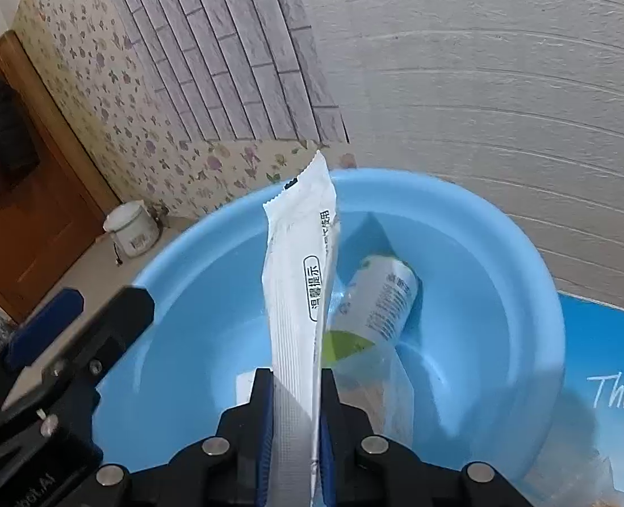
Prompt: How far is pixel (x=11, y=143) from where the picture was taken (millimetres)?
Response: approx. 1223 millimetres

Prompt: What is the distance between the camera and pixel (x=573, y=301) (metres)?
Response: approx. 0.220 metres

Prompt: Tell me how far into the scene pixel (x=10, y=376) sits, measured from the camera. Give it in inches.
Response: approx. 4.7 inches

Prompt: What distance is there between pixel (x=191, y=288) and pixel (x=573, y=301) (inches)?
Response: approx. 11.9 inches

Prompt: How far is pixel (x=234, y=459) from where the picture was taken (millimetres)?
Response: approx. 68 millimetres

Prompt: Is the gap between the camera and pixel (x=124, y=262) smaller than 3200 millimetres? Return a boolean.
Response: true

